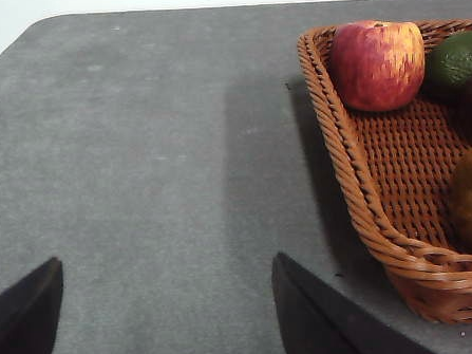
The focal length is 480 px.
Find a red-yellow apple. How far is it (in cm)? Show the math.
Position in the image: (376, 71)
Endpoints: (376, 21), (376, 110)
Span in pixels = 110 - 21 = 89 px
Actual span: about 6.7 cm
Depth = focal length * actual span / span in pixels = 480 * 6.7 / 89 = 36.1 cm
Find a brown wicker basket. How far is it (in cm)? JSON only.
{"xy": [395, 159], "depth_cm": 33.5}
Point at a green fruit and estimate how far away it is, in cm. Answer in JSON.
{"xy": [465, 53], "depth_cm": 36.4}
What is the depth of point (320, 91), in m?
0.328
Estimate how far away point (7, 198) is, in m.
0.349
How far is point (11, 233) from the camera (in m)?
0.316
